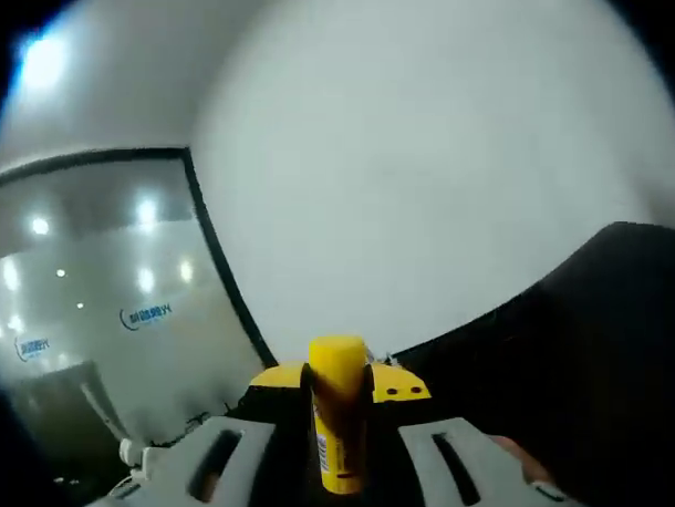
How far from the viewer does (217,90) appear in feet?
3.215

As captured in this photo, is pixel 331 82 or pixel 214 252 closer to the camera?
pixel 331 82

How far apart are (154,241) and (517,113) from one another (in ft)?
4.616

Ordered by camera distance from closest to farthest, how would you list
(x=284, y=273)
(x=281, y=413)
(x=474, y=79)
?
(x=281, y=413) < (x=474, y=79) < (x=284, y=273)

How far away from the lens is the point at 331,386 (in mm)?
101

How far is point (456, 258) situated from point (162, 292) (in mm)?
1093

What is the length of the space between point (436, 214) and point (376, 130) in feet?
0.861

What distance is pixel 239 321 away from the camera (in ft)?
3.322

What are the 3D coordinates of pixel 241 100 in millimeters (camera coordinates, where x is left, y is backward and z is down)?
(442, -848, -705)

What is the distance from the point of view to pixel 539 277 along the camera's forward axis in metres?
0.369

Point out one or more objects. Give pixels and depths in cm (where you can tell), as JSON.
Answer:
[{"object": "white wall", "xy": [432, 157], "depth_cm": 47.3}, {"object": "yellow glue stick", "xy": [338, 435], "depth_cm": 9.8}, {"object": "glass partition", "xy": [100, 279]}]

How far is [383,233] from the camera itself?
583mm

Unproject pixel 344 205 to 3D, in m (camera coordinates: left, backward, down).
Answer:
(-0.019, -0.634, -0.132)

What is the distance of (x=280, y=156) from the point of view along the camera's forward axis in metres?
0.749

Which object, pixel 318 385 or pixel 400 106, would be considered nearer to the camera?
pixel 318 385

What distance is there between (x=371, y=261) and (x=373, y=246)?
42 millimetres

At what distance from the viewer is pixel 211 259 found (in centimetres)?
108.0

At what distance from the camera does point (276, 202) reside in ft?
2.608
